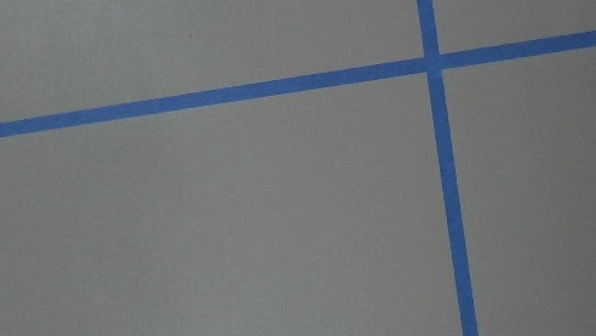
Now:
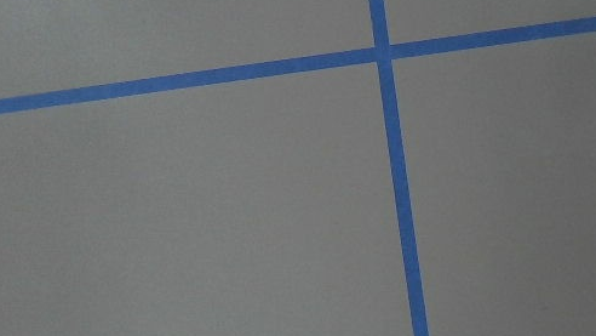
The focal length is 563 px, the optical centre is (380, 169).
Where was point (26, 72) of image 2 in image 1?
[77, 87]
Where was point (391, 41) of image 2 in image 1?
[441, 51]
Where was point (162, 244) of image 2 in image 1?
[213, 258]
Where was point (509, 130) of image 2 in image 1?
[566, 142]
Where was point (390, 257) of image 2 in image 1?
[441, 273]
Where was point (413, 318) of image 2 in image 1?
[465, 335]
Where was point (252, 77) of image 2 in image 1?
[299, 89]
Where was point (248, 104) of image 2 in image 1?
[296, 117]
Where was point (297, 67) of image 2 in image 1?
[345, 78]
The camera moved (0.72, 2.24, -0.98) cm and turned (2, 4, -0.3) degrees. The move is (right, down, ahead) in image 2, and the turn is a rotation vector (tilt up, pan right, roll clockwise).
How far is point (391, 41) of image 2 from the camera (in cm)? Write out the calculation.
In image 1: (441, 51)
Lens distortion: small
Corrected for the turn = (441, 51) rotated by (-2, -4, 0.3) degrees = (402, 72)
Disparity in y = 72 - 41 = 31 px
Pixels from centre = 72 - 169 = -97 px
Depth = (focal length * move down - pixels from centre * move ahead) / disparity = (563 * 2.24 - (-97) * (-0.98)) / 31 = (1261.12 - 95.06) / 31 = 1166.06 / 31 = 37.6 cm
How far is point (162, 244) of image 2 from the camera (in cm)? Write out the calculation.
In image 1: (213, 258)
Lens distortion: small
Corrected for the turn = (213, 258) rotated by (-2, -4, 0.3) degrees = (168, 280)
Disparity in y = 280 - 244 = 36 px
Pixels from centre = 280 - 169 = 111 px
Depth = (focal length * move down - pixels from centre * move ahead) / disparity = (563 * 2.24 - 111 * (-0.98)) / 36 = (1261.12 - (-108.78)) / 36 = 1369.9 / 36 = 38.1 cm
